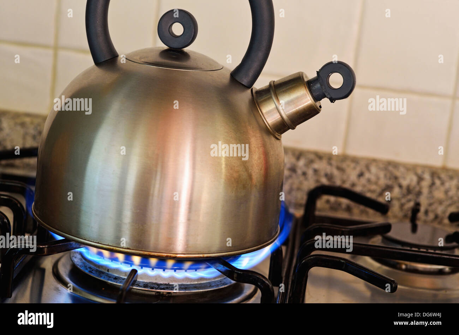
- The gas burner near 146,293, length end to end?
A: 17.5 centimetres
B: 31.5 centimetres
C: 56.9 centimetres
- A
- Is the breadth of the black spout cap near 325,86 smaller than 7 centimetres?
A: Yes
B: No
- A
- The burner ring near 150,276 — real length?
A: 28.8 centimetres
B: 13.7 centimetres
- B
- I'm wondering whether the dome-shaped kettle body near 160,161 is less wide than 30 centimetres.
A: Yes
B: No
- A
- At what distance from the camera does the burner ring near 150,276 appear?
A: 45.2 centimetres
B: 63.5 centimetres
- B
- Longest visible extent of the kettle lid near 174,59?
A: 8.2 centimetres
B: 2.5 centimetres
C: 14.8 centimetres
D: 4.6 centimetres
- A
